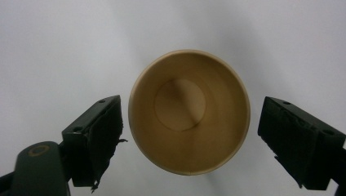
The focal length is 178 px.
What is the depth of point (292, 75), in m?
0.188
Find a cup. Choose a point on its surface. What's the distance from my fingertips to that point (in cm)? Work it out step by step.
Where the fingertips would meet: pixel (186, 108), depth ≈ 11.2 cm
Cup: pixel (188, 111), depth ≈ 18.0 cm
Ahead = object depth - fingertip depth = 18.0 - 11.2 = 6.8 cm
Right of the fingertips ≈ 0.8 cm
Down from the fingertips ≈ 0.7 cm
Straight-line distance = sqrt(ahead^2 + right^2 + down^2) = sqrt(6.8^2 + 0.8^2 + 0.7^2) = 6.9 cm
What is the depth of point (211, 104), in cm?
16.7
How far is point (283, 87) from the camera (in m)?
0.188
